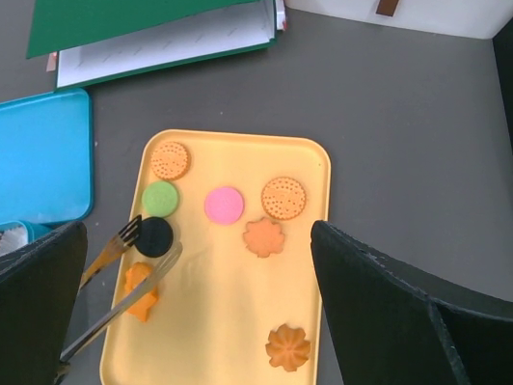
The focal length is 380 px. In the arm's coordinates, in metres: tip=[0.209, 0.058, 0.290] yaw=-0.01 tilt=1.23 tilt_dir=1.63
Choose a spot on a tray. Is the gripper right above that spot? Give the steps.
Tray: at (217, 329)
Going straight down, the gripper lands at: (250, 283)
Offset right in the picture ≈ -0.037 m
Offset up in the picture ≈ -0.046 m
Picture right, in the arm's axes = (cos(yaw), sin(yaw)) = (cos(-0.01), sin(-0.01)) = (1.000, -0.010)
Picture up, in the arm's axes = (-sin(yaw), cos(yaw)) = (0.010, 1.000)
Move = offset right * picture right + offset up * picture up = -0.037 * (1.000, -0.010) + (-0.046) * (0.010, 1.000) = (-0.037, -0.046) m
Goal = tip + move = (0.209, 0.058) + (-0.037, -0.046) = (0.172, 0.012) m
Length of the move = sqrt((-0.037)^2 + (-0.046)^2) = 0.059 m
Lined up (within 0.02 m)? 0.059 >= 0.02, so no
